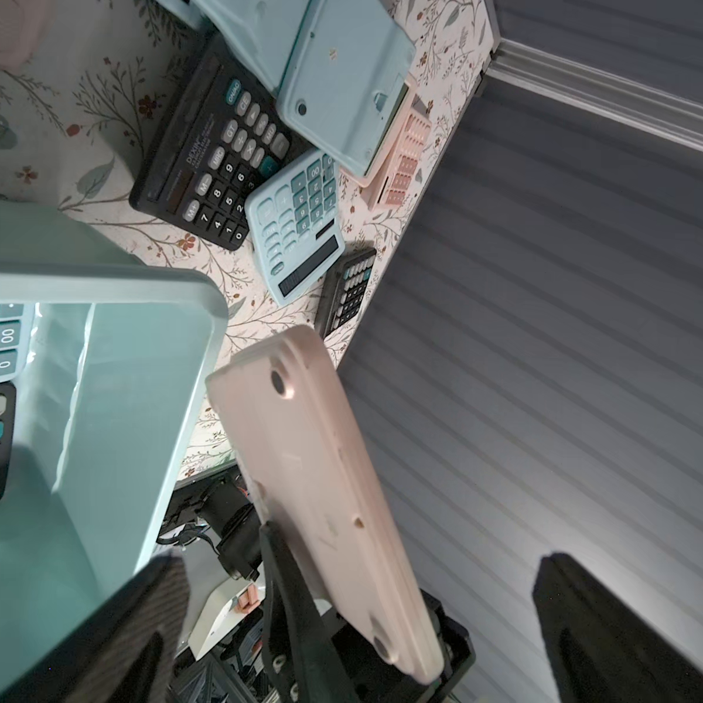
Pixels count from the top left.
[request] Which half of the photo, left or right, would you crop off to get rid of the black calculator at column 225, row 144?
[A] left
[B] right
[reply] [A]
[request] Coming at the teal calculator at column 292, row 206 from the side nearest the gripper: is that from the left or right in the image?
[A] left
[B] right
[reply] [B]
